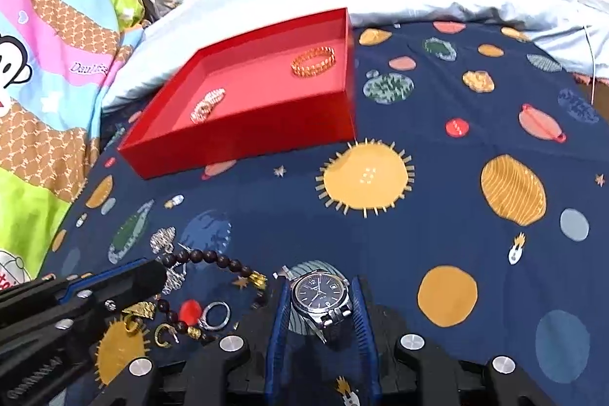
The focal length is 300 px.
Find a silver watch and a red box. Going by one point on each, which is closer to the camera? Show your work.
Silver watch: at (318, 294), depth ≈ 11.9 cm
Red box: at (272, 110), depth ≈ 21.9 cm
Comparison: 11.9 < 21.9
Closer to the camera: silver watch
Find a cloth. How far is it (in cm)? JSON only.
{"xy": [569, 311], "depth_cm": 12.2}
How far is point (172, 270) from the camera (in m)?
0.213
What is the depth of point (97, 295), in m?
0.102
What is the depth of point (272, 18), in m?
0.423
